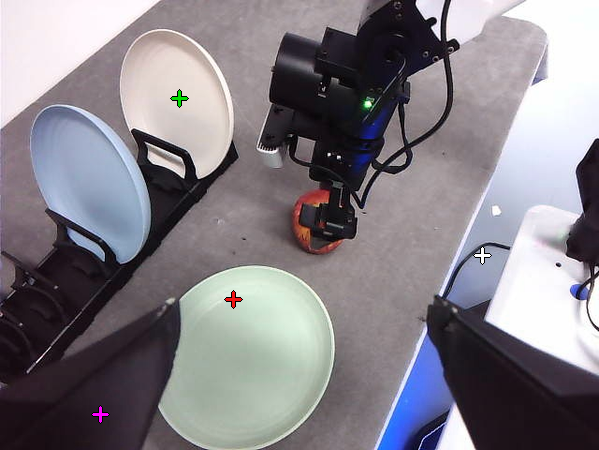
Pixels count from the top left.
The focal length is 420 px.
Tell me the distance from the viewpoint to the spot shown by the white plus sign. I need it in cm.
136.8
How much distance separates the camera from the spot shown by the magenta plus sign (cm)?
8.9
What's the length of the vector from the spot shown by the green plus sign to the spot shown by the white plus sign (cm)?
110.5
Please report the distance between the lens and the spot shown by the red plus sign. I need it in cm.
51.7
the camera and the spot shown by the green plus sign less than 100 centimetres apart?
Yes.
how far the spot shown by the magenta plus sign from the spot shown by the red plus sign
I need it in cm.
43.3
